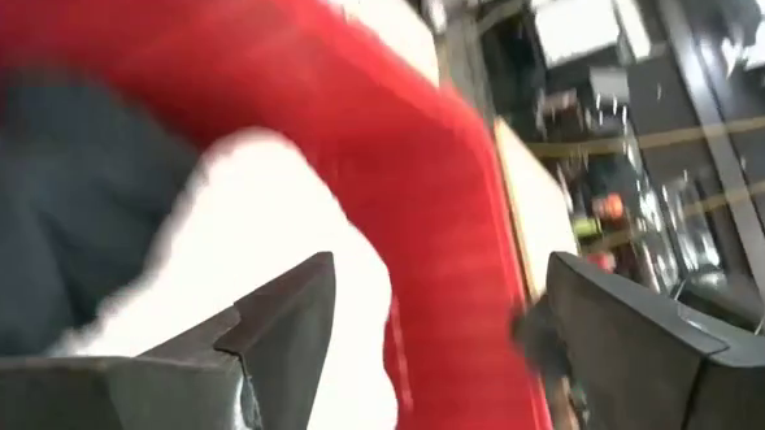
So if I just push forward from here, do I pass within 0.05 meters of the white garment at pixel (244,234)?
no
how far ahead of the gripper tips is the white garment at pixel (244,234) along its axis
10.0 centimeters
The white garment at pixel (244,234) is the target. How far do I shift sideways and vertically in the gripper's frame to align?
9.2 centimeters to the left, 3.5 centimeters down
